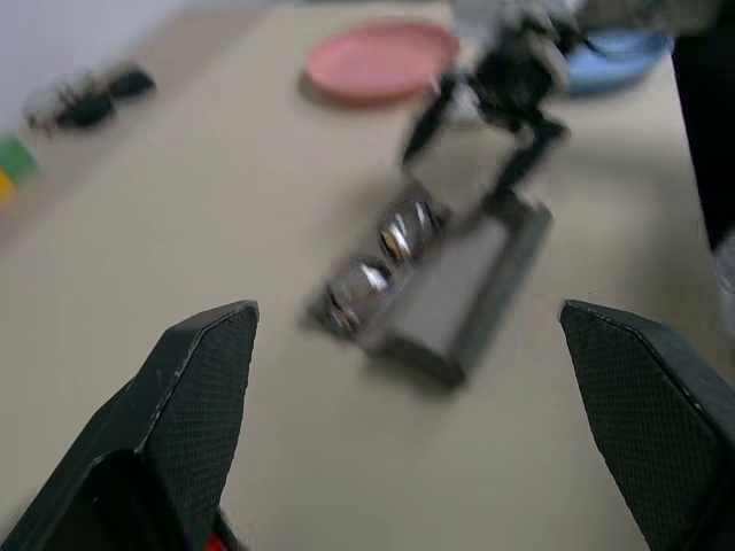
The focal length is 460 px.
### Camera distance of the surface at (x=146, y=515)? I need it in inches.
2.4 in

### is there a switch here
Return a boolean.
false

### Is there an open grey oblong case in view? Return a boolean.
true

